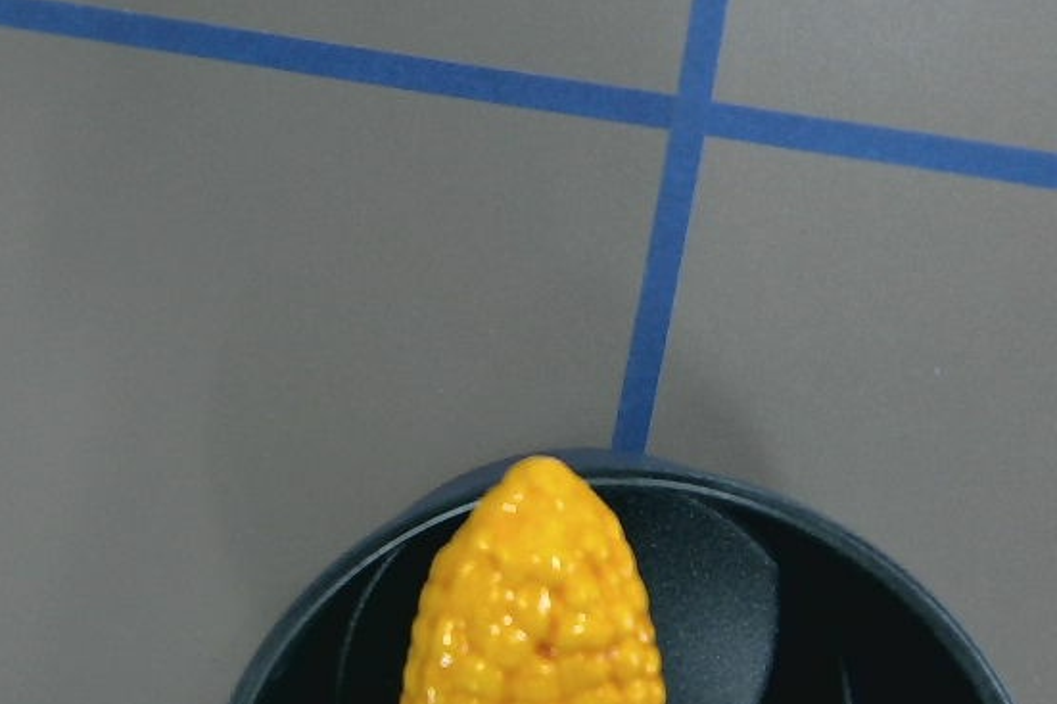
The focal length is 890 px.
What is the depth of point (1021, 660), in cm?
25.4
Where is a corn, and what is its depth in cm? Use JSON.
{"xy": [534, 685], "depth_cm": 15.3}
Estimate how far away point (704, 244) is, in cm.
25.7
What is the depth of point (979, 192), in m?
0.250
